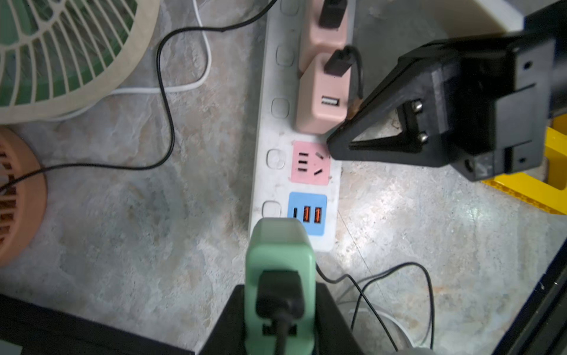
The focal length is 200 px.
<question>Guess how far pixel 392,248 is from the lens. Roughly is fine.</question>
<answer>around 8 in</answer>
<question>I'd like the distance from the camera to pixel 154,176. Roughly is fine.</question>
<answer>around 8 in</answer>
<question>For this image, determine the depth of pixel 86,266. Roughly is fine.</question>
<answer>around 7 in</answer>
